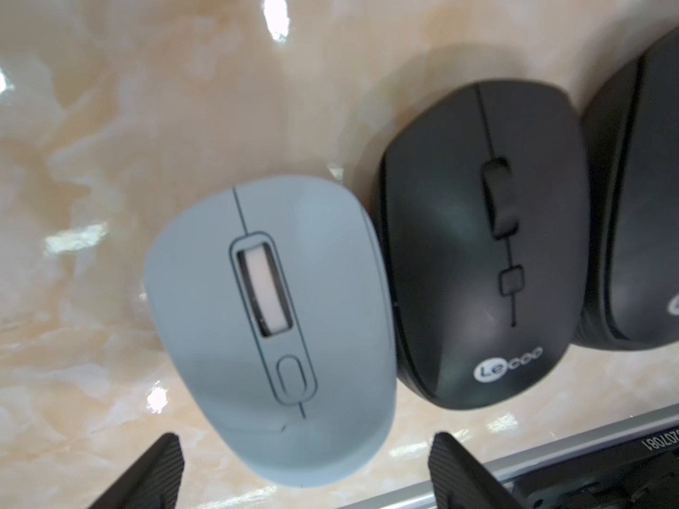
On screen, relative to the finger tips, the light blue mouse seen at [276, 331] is higher.
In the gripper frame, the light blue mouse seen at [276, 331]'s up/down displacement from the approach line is 4.5 cm up.
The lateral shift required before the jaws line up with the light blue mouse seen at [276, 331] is 0.7 cm to the left.
